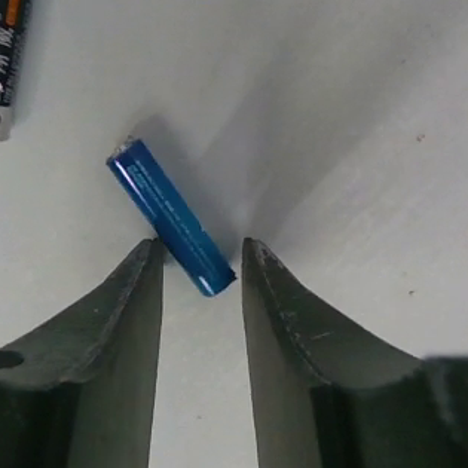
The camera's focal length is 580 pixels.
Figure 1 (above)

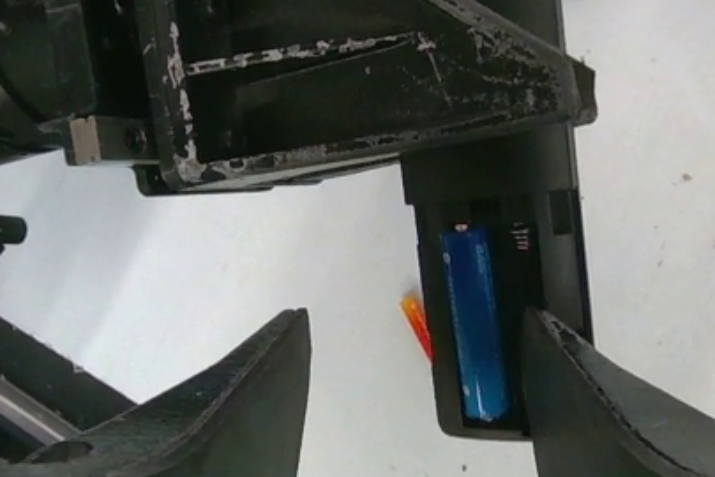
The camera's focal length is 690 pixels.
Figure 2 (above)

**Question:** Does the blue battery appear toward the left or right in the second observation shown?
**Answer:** right

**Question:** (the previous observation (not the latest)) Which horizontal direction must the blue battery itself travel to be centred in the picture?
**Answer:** right

